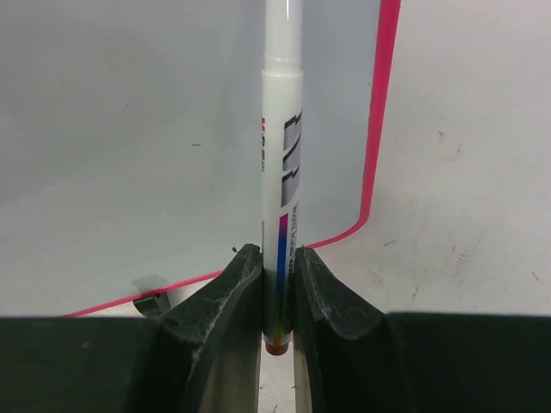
viewer distance to the white marker pen at column 281, row 146: 89 millimeters
the surface at column 424, row 36 vs the surface at column 340, row 305 closest: the surface at column 340, row 305
the surface at column 269, row 228/the surface at column 457, row 269 closer to camera: the surface at column 269, row 228
the surface at column 424, row 36–the white marker pen at column 281, row 146 distance: 220 millimeters
sensor-to-surface at column 430, row 255 distance: 257 millimeters
dist the surface at column 433, row 190 to the surface at column 430, row 255: 46 millimeters
